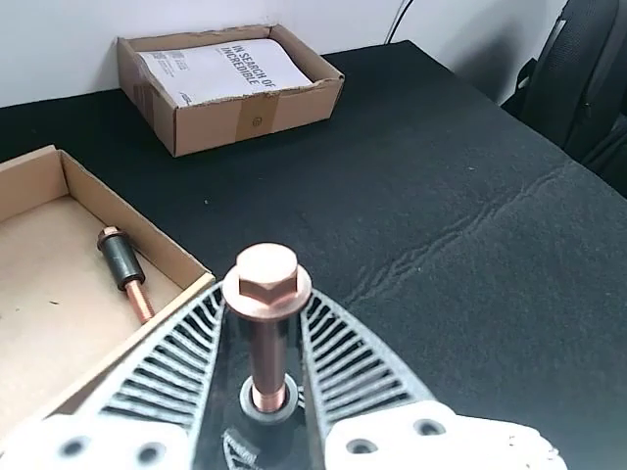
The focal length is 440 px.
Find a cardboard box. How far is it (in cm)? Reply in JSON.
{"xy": [210, 124], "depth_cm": 38.4}
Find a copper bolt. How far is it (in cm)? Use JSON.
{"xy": [266, 288], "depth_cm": 11.0}
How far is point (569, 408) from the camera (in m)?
0.330
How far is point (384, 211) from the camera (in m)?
0.428
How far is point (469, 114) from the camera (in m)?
0.643
